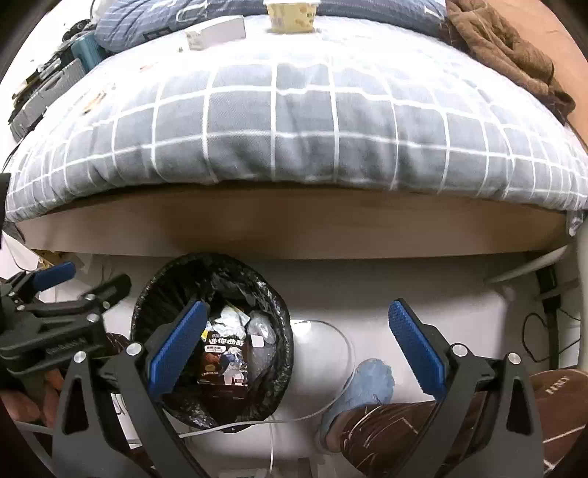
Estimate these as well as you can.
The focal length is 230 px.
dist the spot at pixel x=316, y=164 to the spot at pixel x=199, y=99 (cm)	10
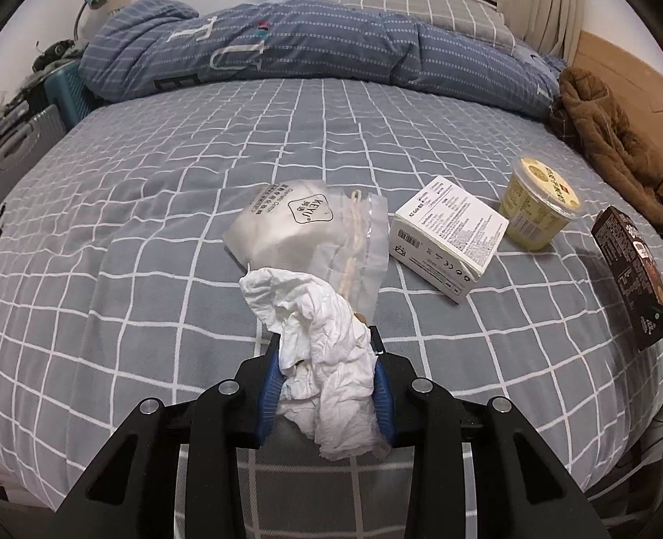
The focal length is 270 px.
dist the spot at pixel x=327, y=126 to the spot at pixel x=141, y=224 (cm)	27
